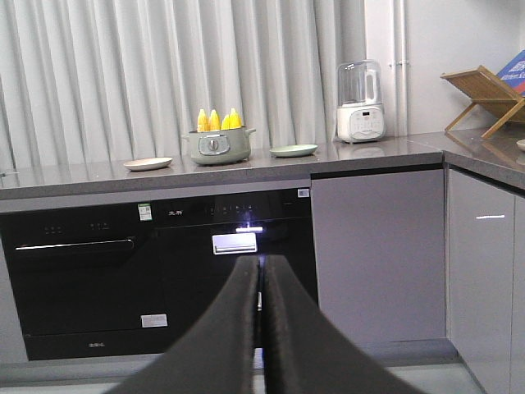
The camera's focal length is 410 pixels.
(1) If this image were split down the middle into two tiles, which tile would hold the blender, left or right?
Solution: right
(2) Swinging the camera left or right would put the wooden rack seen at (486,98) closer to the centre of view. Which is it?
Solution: right
